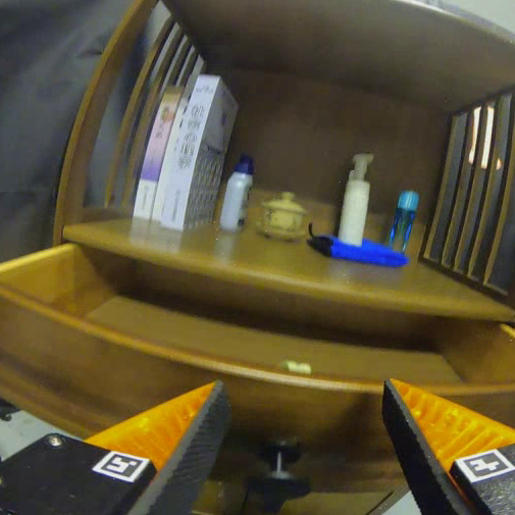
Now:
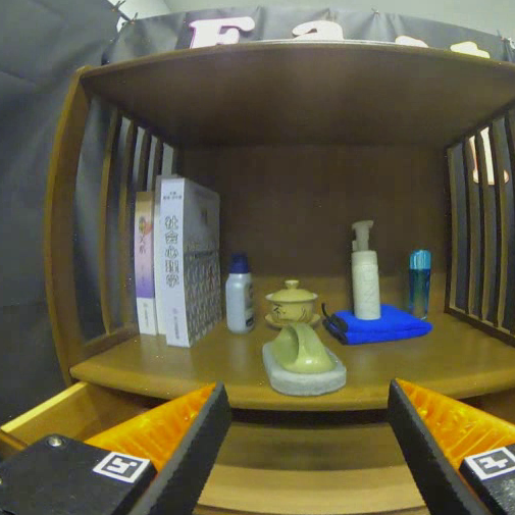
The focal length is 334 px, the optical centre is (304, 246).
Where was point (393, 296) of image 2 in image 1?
[375, 232]
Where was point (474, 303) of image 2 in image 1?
[447, 256]
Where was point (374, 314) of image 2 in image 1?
[356, 241]
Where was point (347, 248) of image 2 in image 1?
[344, 176]
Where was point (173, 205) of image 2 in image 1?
[203, 97]
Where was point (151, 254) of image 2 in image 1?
[166, 140]
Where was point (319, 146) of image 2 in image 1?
[339, 87]
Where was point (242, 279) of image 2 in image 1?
[244, 180]
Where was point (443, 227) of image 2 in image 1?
[433, 183]
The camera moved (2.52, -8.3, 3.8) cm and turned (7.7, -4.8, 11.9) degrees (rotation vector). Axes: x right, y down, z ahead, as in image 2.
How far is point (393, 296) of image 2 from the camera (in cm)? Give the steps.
In image 1: (375, 232)
Lens distortion: too large to triangulate
Estimated depth ~ 61.5 cm
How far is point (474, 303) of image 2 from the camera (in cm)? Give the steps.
In image 1: (447, 256)
Lens distortion: too large to triangulate
Estimated depth ~ 50.7 cm
